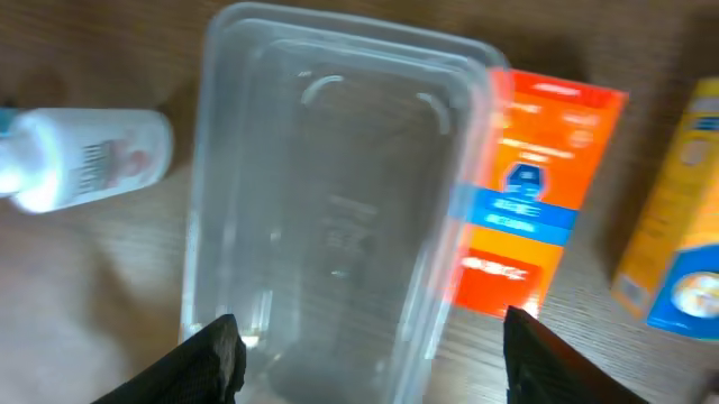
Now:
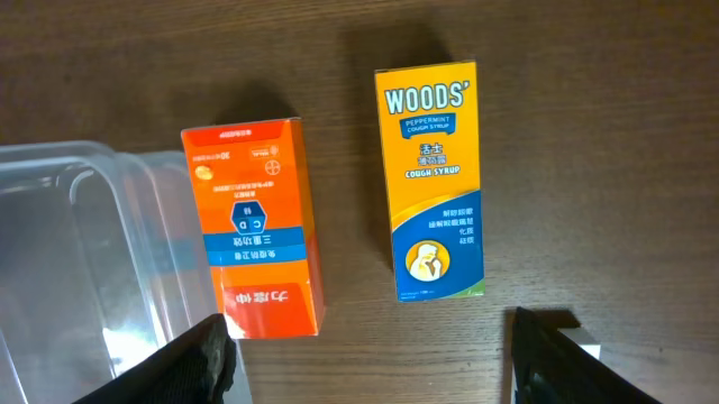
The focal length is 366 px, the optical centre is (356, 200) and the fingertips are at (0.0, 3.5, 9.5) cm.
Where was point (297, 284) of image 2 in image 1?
[540, 268]
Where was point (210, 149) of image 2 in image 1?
[521, 97]
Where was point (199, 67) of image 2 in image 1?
[511, 4]
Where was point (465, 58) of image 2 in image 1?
out of view
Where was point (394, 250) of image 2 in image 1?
[674, 272]
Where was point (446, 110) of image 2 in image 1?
out of view
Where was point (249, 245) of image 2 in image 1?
[509, 211]
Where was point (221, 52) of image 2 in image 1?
out of view
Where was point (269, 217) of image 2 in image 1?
[547, 189]
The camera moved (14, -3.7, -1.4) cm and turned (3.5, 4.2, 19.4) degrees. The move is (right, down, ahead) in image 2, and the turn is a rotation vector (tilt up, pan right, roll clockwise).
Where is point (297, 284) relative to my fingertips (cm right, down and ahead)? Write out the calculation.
In image 1: (540, 268)
Lens distortion: small
Corrected for the turn = (540, 268) rotated by (-3.5, -4.2, -19.4) degrees = (525, 229)
Parallax in x = 525 - 297 = 228 px
Pixels from centre = 525 - 356 = 169 px
Depth = (focal length * move right - pixels from centre * move ahead) / parallax = (366 * 14 - 169 * (-1.4)) / 228 = (5124 - (-236.6)) / 228 = 5360.6 / 228 = 23.5 cm
Right of the camera = (x - centre x) * depth / focal length = (297 - 356) * 23.5 / 366 = -3.8 cm
Down from the camera = (y - centre y) * depth / focal length = (284 - 200) * 23.5 / 366 = 5.4 cm
Offset = (right, down, depth) - fingertips = (-3.8, 5.4, 23.5) - (0.0, 3.5, 9.5) = (-3.8, 1.9, 14.0) cm
Between the fingers? no
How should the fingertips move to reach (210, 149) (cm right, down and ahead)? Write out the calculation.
In image 1: (521, 97)
Lens distortion: small
Corrected for the turn = (521, 97) rotated by (-3.5, -4.2, -19.4) degrees = (450, 81)
Parallax in x = 450 - 210 = 240 px
Pixels from centre = 450 - 356 = 94 px
Depth = (focal length * move right - pixels from centre * move ahead) / parallax = (366 * 14 - 94 * (-1.4)) / 240 = (5124 - (-131.6)) / 240 = 5255.6 / 240 = 21.9 cm
Right of the camera = (x - centre x) * depth / focal length = (210 - 356) * 21.9 / 366 = -8.7 cm
Down from the camera = (y - centre y) * depth / focal length = (149 - 200) * 21.9 / 366 = -3.1 cm
Offset = (right, down, depth) - fingertips = (-8.7, -3.1, 21.9) - (0.0, 3.5, 9.5) = (-8.7, -6.6, 12.4) cm
Between the fingers? no
